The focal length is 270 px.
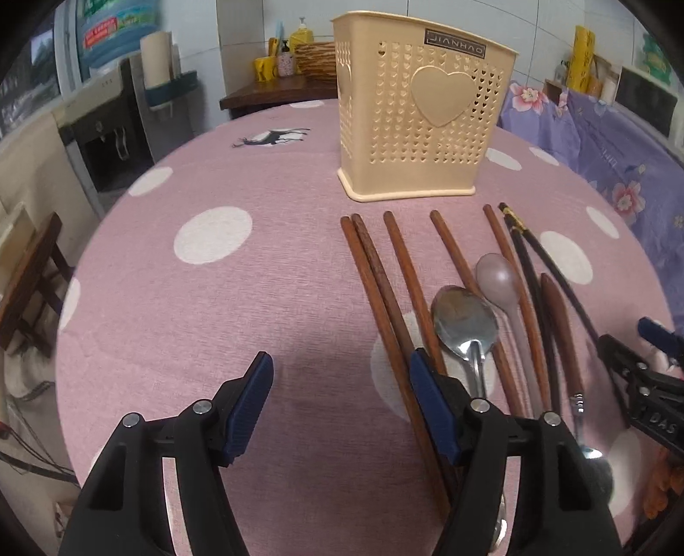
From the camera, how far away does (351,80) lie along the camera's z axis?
0.143 meters

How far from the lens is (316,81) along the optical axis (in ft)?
2.197

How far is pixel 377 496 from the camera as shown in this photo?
0.285ft

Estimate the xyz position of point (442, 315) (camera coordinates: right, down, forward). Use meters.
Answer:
(0.056, 0.021, 0.140)

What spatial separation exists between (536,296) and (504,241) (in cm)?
5.5

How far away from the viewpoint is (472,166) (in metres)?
0.211

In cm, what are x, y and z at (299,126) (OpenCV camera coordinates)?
(-6.4, -22.9, 35.2)

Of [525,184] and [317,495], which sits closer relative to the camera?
[317,495]

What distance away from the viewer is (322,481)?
92mm

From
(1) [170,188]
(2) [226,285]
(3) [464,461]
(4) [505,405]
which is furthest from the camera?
(1) [170,188]

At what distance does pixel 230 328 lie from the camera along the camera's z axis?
14.2cm

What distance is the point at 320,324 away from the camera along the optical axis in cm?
14.5

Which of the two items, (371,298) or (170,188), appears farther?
(170,188)

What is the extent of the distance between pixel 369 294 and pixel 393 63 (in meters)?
0.154

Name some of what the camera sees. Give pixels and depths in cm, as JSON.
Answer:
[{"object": "plastic spoon", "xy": [498, 277], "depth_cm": 15.0}, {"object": "chopsticks", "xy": [379, 294], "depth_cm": 15.5}, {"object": "table", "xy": [189, 298], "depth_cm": 15.4}, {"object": "holder", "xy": [421, 122], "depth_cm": 16.9}, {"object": "metal spoon", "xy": [463, 327], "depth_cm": 13.2}]

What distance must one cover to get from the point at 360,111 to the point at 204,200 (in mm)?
167

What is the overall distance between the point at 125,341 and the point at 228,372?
8.6 centimetres

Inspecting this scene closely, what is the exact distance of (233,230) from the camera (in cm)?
19.7
